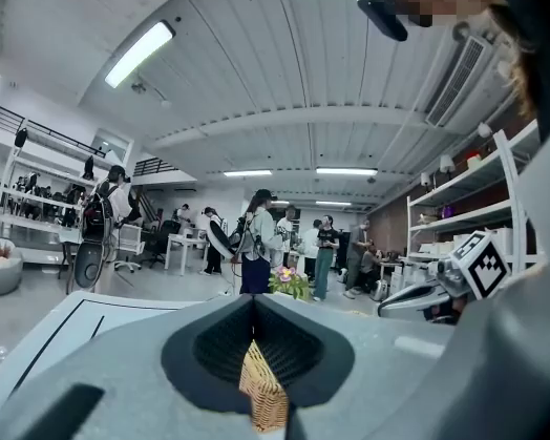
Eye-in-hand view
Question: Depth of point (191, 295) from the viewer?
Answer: 2.12 m

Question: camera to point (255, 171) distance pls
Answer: 3.55 m

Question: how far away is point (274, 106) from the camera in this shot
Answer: 2.14 m

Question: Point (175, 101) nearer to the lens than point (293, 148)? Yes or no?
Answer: Yes

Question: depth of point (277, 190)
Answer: 5.44 m

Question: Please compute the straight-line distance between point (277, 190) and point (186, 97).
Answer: 3.97 m

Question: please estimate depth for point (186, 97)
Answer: 1.85 m

